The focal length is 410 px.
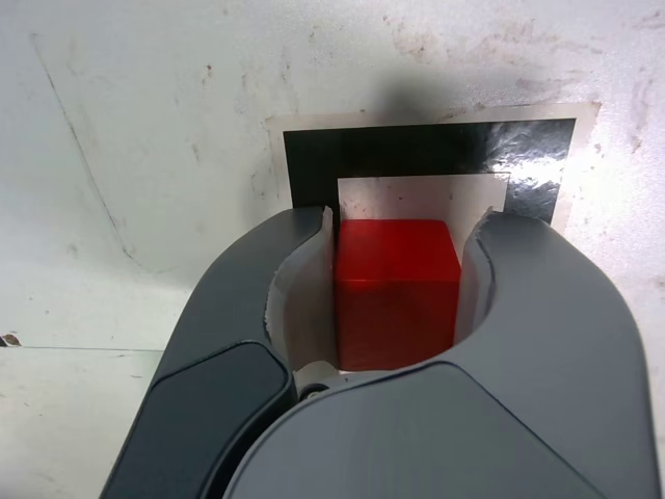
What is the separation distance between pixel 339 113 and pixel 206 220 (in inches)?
2.74

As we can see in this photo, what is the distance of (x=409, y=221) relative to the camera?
0.155 metres

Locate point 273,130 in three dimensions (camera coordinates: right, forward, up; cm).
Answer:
(-2.0, 14.3, 4.2)

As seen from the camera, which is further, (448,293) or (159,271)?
(159,271)

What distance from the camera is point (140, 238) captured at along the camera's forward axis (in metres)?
0.173

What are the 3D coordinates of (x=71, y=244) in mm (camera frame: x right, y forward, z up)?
(-115, 179, 2)

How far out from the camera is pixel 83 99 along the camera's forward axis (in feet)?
0.469

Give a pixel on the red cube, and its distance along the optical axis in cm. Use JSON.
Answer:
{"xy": [397, 293], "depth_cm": 12.3}

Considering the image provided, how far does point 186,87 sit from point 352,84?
5.7cm

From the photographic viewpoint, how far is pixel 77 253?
18.1 cm

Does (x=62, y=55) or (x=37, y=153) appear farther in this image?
(x=37, y=153)

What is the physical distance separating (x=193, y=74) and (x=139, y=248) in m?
0.081

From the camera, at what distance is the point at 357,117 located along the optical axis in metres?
0.138

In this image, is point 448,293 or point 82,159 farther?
point 82,159

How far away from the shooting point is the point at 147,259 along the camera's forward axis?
179 mm

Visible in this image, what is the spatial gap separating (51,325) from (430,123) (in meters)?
0.209

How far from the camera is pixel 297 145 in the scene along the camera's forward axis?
14.5cm

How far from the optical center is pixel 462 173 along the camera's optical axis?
5.72 inches
